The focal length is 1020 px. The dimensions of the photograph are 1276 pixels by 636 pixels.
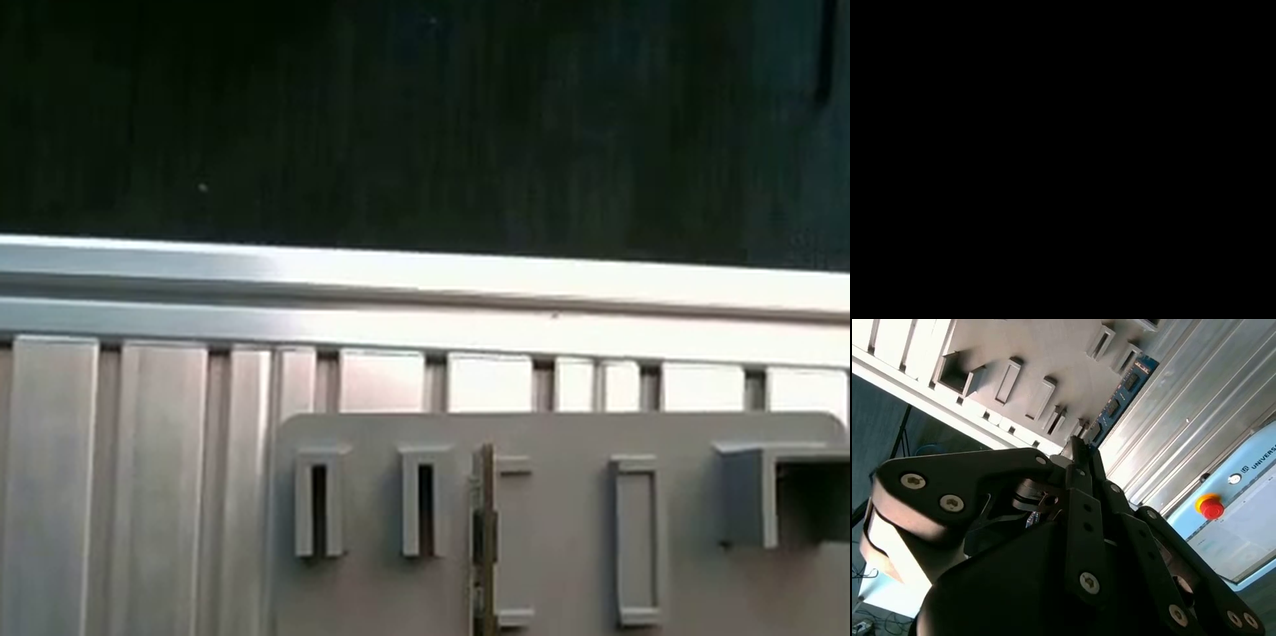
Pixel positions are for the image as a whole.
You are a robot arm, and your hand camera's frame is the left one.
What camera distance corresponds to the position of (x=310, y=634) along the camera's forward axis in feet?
1.144

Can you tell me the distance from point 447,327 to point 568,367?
47 mm

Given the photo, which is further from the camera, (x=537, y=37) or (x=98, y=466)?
(x=537, y=37)

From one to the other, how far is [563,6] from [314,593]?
102.2cm

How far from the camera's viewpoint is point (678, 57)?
123.9cm

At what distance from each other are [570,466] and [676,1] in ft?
3.326

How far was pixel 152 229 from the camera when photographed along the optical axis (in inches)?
46.38

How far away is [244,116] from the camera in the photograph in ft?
3.952

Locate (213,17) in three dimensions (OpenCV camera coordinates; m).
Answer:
(-0.244, -0.345, 1.223)

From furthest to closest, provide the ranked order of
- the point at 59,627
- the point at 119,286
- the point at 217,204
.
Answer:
1. the point at 217,204
2. the point at 119,286
3. the point at 59,627

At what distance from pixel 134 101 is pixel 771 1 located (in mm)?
756

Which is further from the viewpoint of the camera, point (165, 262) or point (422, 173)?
point (422, 173)

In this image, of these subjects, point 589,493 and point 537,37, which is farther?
point 537,37

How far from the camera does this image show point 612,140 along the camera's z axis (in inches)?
47.93

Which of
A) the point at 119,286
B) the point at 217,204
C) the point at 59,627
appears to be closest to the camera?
the point at 59,627

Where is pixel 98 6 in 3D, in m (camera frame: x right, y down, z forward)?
(-0.377, -0.357, 1.221)

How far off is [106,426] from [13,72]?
0.968 meters

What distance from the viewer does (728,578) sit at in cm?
35.8

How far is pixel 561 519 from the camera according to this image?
0.358 m

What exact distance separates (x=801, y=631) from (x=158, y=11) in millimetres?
1079

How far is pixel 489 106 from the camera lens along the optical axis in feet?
3.994

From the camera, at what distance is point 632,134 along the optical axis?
122.0 cm

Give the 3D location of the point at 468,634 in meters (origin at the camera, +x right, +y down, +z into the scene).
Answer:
(0.015, 0.112, 0.351)
